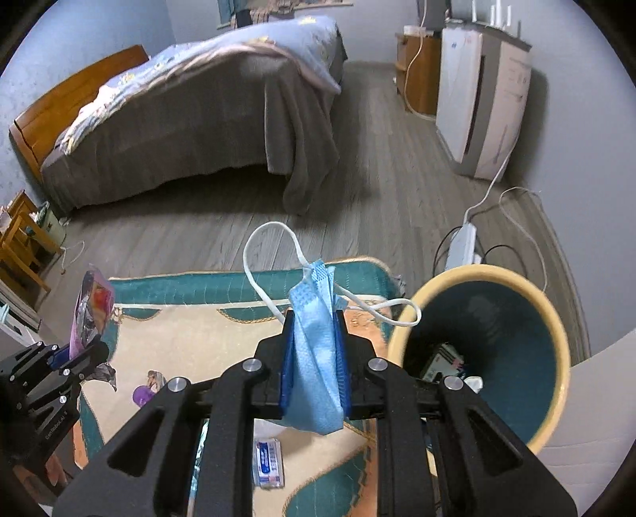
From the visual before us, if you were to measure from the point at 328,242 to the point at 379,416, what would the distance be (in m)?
0.597

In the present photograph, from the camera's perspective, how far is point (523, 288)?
23.0 centimetres

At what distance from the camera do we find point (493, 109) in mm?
528

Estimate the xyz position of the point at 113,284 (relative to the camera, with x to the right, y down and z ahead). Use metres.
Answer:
(-0.376, 0.047, 0.342)

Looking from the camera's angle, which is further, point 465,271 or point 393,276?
point 393,276

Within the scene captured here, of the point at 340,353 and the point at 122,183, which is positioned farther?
the point at 122,183

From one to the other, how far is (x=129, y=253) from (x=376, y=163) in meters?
1.008

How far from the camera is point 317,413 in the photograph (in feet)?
0.283

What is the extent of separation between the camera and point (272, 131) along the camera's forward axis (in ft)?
1.765

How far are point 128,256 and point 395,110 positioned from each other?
1.546m

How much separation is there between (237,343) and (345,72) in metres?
2.655

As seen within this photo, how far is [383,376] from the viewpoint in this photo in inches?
2.83

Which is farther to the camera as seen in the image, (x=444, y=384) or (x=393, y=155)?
(x=393, y=155)

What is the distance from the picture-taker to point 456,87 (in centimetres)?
61.8

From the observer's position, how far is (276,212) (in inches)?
29.36

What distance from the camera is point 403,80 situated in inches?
43.11

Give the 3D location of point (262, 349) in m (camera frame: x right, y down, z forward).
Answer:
(-0.021, 0.036, 0.090)

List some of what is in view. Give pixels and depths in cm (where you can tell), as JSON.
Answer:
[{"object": "yellow-rimmed bin", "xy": [559, 358]}, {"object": "crumpled blue face mask", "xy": [316, 358], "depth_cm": 9.6}, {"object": "quilted teal-and-cream mat", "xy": [191, 330], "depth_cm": 28.7}]
